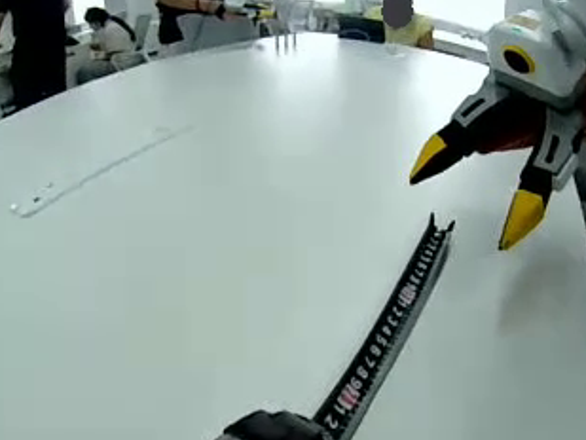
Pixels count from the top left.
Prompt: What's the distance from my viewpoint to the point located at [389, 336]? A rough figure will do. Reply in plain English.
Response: It's 26cm away.

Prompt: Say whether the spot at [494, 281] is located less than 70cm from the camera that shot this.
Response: Yep.

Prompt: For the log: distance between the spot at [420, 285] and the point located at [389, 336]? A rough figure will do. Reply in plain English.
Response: It comes to 6cm.

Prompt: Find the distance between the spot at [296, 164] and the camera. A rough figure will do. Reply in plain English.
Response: That's 51cm.

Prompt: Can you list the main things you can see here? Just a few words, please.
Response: Table, tape measure, clear strip, robot gripper, people

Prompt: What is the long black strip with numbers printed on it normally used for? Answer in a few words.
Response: Measuring lengths

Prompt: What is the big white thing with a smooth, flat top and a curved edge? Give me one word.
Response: Table

